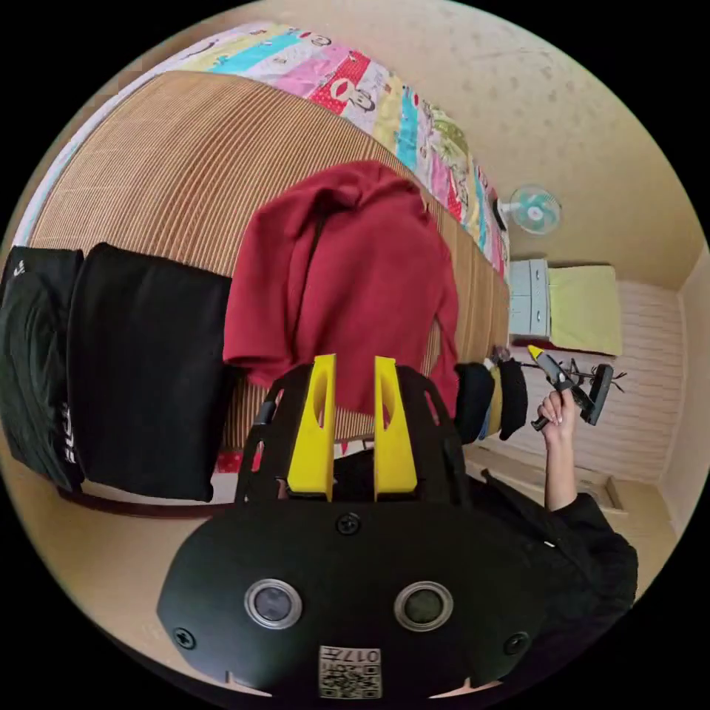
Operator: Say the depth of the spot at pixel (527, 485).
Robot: About 119.1 centimetres from the camera.
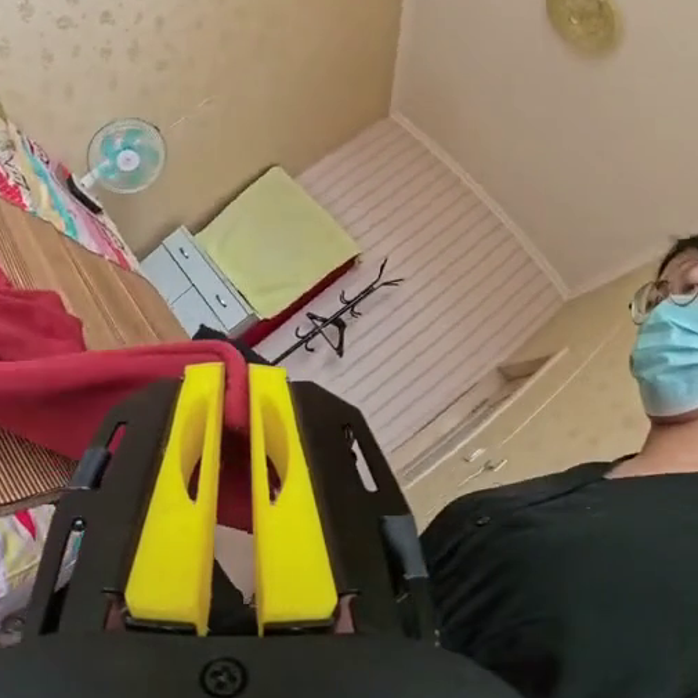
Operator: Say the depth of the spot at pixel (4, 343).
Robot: About 38.4 centimetres from the camera.
